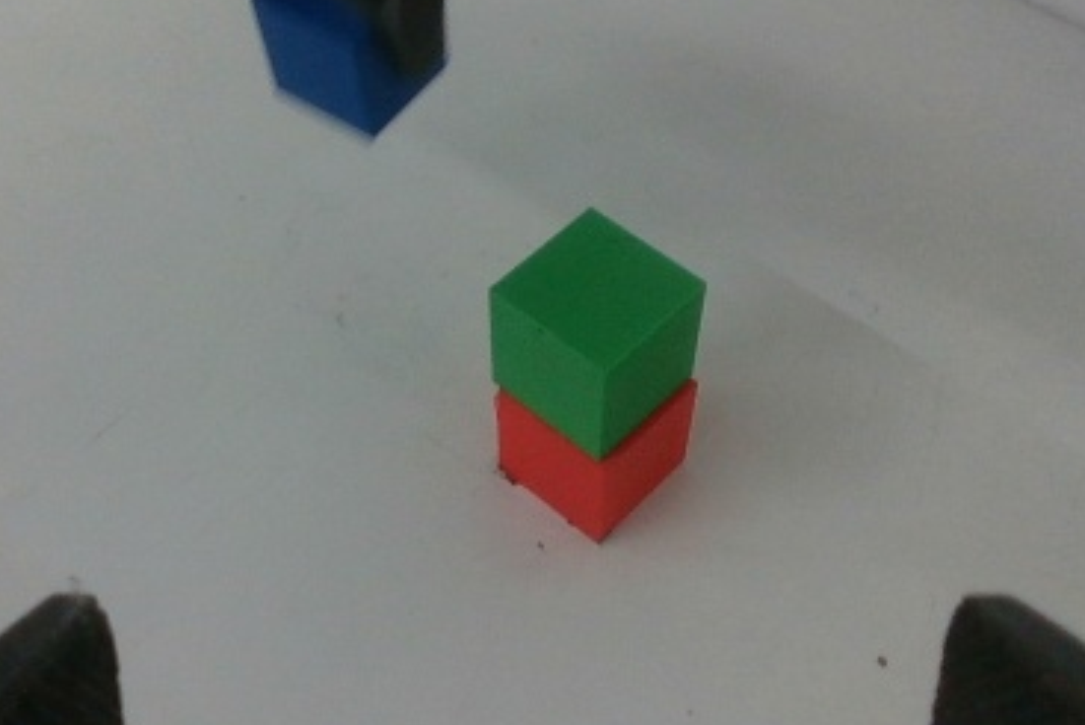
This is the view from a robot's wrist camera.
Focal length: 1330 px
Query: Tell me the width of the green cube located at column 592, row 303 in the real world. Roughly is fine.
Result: ~0.07 m
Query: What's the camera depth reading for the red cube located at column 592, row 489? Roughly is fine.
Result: ~0.46 m
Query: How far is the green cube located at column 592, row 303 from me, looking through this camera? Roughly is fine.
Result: ~0.42 m
